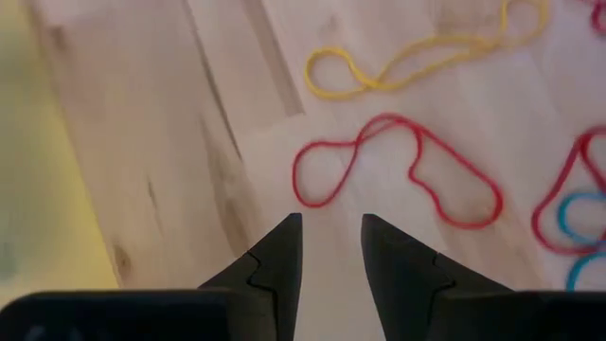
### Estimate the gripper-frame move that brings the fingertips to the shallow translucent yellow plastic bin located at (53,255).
Left by 155 millimeters, down by 48 millimeters, forward by 50 millimeters.

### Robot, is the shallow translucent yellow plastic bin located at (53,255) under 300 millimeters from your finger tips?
Yes.

